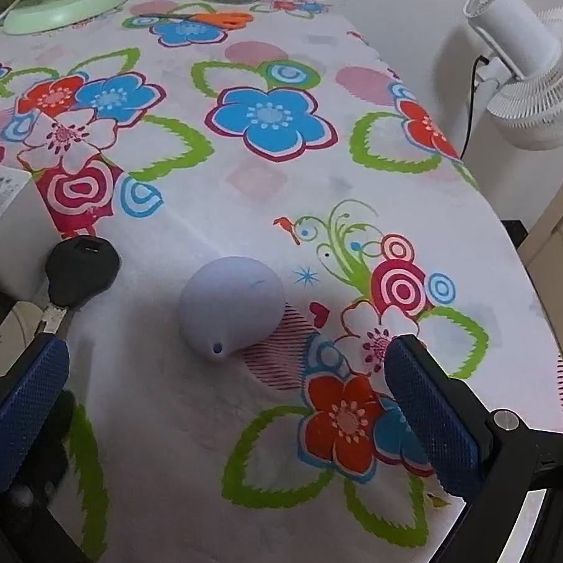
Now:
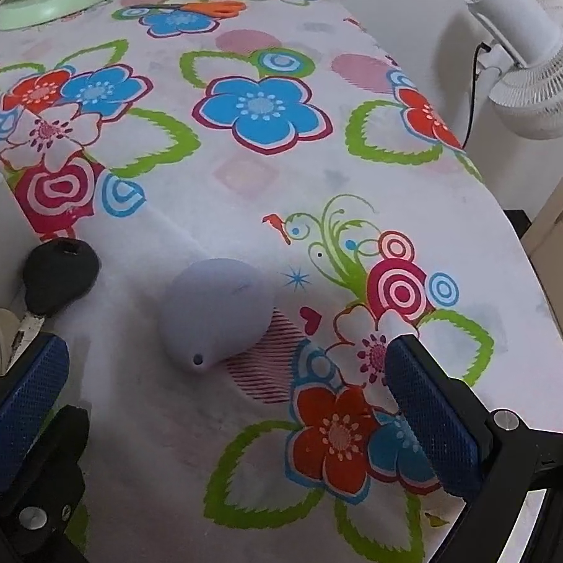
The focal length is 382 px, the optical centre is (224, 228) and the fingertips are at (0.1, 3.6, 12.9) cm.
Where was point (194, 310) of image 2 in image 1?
[212, 303]
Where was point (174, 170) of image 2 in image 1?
[189, 175]
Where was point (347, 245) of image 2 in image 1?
[352, 246]
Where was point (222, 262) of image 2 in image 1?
[237, 260]
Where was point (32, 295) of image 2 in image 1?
[55, 289]
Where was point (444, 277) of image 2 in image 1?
[442, 277]
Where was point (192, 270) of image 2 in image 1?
[208, 268]
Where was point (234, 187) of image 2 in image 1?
[246, 191]
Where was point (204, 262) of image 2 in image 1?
[219, 260]
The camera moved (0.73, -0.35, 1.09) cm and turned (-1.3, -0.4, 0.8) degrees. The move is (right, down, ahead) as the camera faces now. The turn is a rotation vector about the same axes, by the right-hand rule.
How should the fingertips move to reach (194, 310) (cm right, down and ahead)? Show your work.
In image 1: (212, 303)
Lens distortion: small
Corrected for the turn = (212, 303) rotated by (1.3, 0.4, -0.8) degrees = (216, 294)
Parallax in x = 216 - 194 = 22 px
Pixels from centre = 216 - 224 = -8 px
Depth = (focal length * move right - pixels from centre * move ahead) / parallax = (382 * 0.73 - (-8) * 1.09) / 22 = (278.86 - (-8.72)) / 22 = 287.58 / 22 = 13.1 cm
Right of the camera = (x - centre x) * depth / focal length = (194 - 224) * 13.1 / 382 = -1.0 cm
Down from the camera = (y - centre y) * depth / focal length = (310 - 228) * 13.1 / 382 = 2.8 cm
Offset = (right, down, depth) - fingertips = (-1.0, 2.8, 13.1) - (0.1, 3.6, 12.9) = (-1.1, -0.8, 0.2) cm
If I closed now, would that point be between the fingertips? yes
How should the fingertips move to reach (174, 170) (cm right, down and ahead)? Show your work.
In image 1: (189, 175)
Lens distortion: small
Corrected for the turn = (189, 175) rotated by (1.3, 0.4, -0.8) degrees = (191, 167)
Parallax in x = 191 - 174 = 17 px
Pixels from centre = 191 - 224 = -33 px
Depth = (focal length * move right - pixels from centre * move ahead) / parallax = (382 * 0.73 - (-33) * 1.09) / 17 = (278.86 - (-35.97)) / 17 = 314.83 / 17 = 18.5 cm
Right of the camera = (x - centre x) * depth / focal length = (174 - 224) * 18.5 / 382 = -2.4 cm
Down from the camera = (y - centre y) * depth / focal length = (170 - 228) * 18.5 / 382 = -2.8 cm
Offset = (right, down, depth) - fingertips = (-2.4, -2.8, 18.5) - (0.1, 3.6, 12.9) = (-2.5, -6.4, 5.6) cm
If I closed now, would that point be between the fingertips? no
